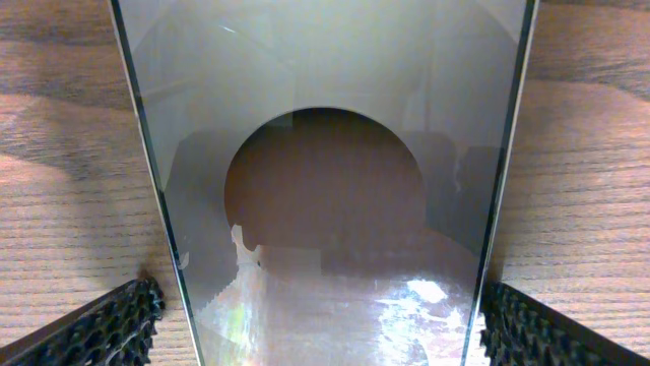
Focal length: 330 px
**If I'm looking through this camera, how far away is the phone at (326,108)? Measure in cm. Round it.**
7 centimeters.

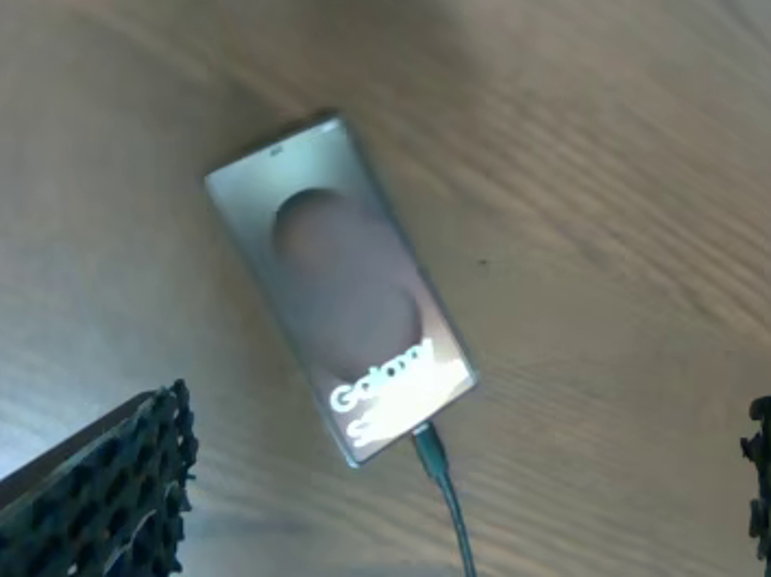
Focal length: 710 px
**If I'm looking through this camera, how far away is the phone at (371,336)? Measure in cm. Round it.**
36 centimeters.

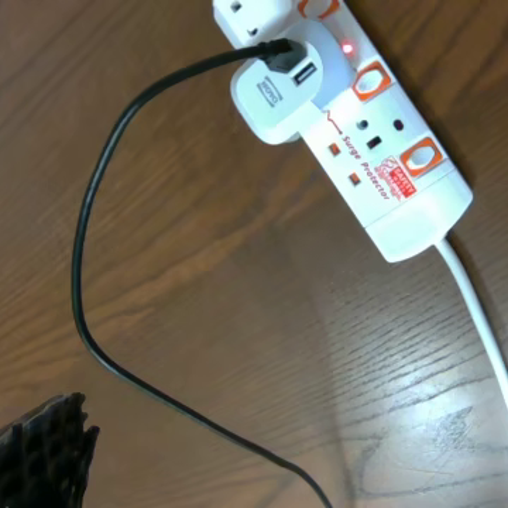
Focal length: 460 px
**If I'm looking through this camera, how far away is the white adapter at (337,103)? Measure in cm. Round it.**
28 centimeters.

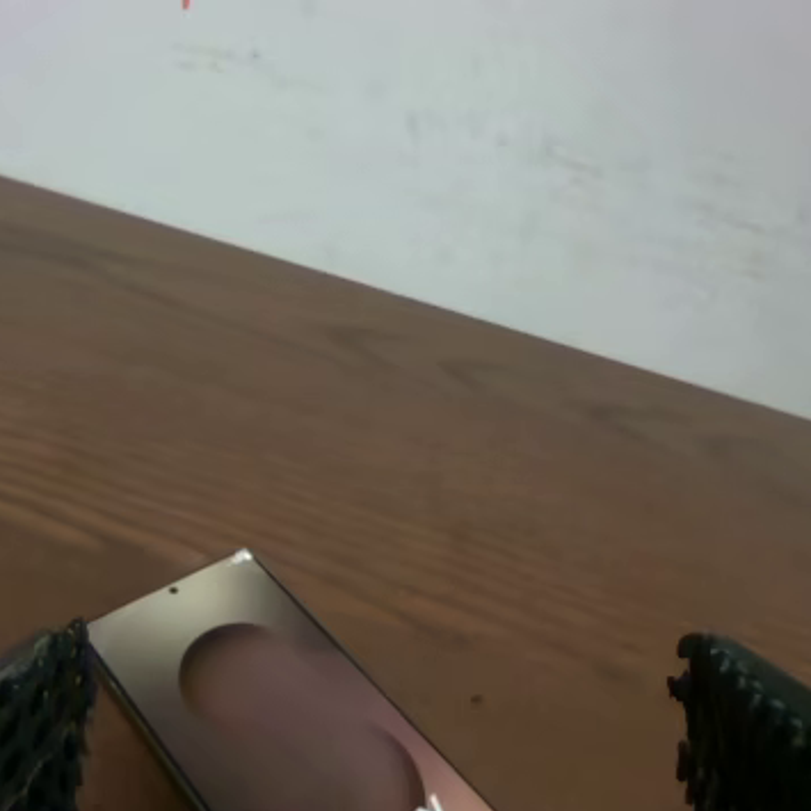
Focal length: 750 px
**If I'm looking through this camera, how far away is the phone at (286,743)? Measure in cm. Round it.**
25 centimeters.

